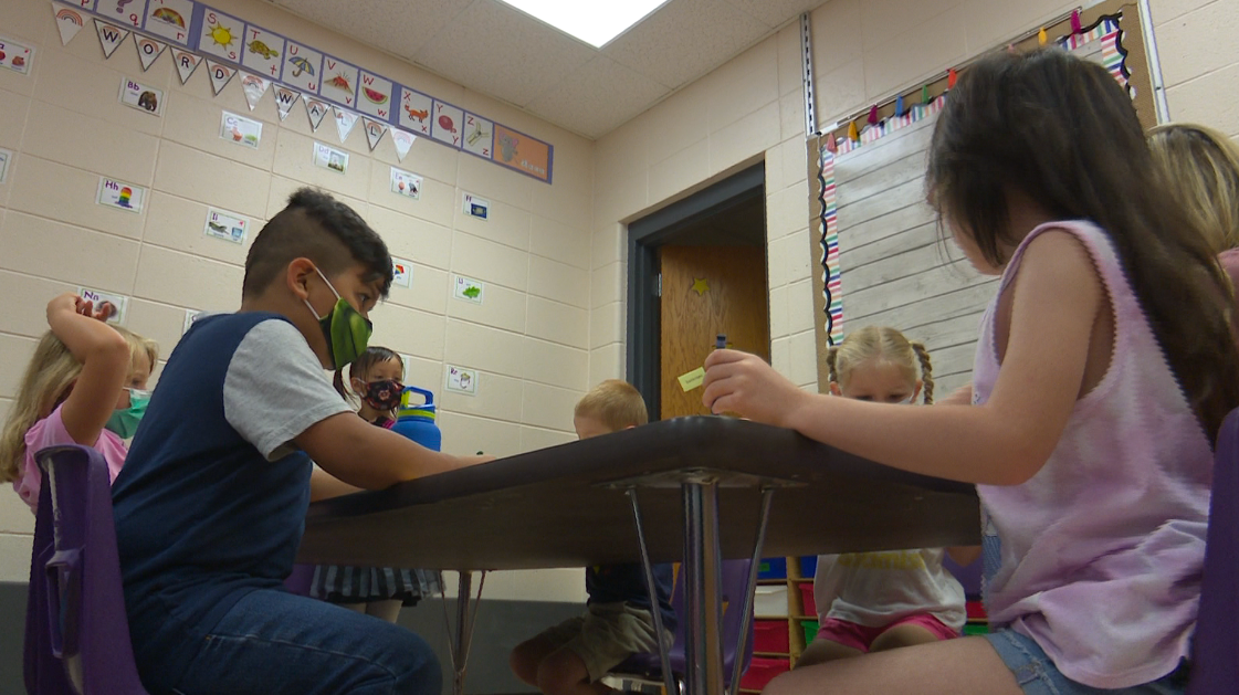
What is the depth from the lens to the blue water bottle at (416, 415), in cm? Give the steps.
Edges: (422, 388), (422, 446)
Actual span across the line of sight ≈ 15.1 cm
Apparent span = 446 - 388 = 58 px
Focal length ≈ 850 px
Depth = focal length * actual span / apparent span = 850 * 15.1 / 58 = 221.3 cm
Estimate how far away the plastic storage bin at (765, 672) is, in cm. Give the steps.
Edges: (742, 691), (788, 659)
Actual span across the line of sight ≈ 19.3 cm
Apparent span = sqrt((788 - 742)^2 + (691 - 659)^2) = 56 px
Depth = focal length * actual span / apparent span = 850 * 19.3 / 56 = 292.9 cm
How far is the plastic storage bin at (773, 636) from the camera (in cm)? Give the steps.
Edges: (753, 636), (789, 636)
Actual span across the line of sight ≈ 12.5 cm
Apparent span = 789 - 753 = 36 px
Depth = focal length * actual span / apparent span = 850 * 12.5 / 36 = 295.1 cm
